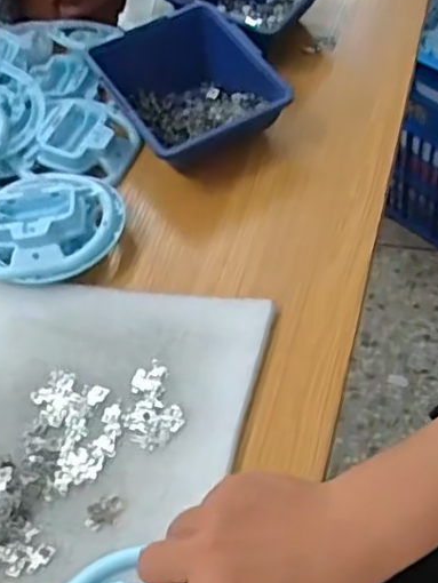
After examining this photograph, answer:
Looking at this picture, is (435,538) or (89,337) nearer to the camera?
(435,538)

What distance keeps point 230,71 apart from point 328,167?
126 mm

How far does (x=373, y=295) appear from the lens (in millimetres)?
1344

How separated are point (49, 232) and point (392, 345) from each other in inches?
34.79

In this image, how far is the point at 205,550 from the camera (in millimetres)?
302

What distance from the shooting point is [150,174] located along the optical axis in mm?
598

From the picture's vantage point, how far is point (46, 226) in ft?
1.69

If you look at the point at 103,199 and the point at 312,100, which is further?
the point at 312,100

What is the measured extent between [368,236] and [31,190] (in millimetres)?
251

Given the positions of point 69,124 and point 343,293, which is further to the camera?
point 69,124

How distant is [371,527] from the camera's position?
1.012ft

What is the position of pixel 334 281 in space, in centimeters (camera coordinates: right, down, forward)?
(8.6, -0.7, 50.9)

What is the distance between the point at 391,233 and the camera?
1.42 metres

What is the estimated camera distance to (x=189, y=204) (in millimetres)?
577

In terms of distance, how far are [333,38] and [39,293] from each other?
1.255ft

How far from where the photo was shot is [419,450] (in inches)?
12.94

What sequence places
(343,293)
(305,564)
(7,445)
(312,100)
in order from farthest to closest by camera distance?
(312,100) → (343,293) → (7,445) → (305,564)

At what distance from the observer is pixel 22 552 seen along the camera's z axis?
1.304ft

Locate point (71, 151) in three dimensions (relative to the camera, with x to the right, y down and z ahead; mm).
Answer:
(-112, -109, 587)

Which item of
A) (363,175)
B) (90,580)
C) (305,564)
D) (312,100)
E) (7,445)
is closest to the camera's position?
(305,564)

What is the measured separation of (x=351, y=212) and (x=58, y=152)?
0.23m

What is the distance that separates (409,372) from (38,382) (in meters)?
0.89

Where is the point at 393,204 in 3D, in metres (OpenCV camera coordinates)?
(0.365, -0.181, 1.424)
